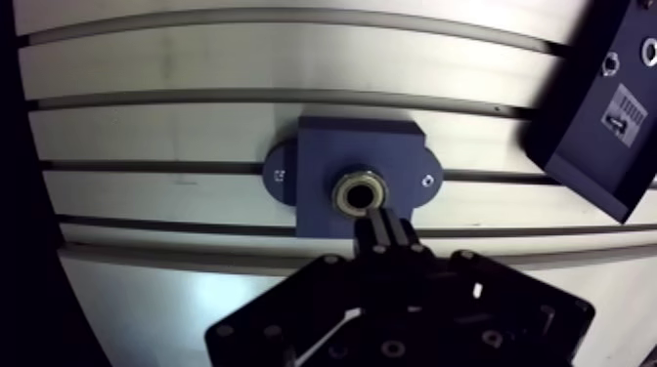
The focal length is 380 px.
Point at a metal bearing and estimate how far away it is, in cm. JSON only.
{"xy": [361, 187], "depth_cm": 22.4}
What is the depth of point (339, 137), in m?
0.211
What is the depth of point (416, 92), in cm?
22.2
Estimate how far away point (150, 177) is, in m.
0.249
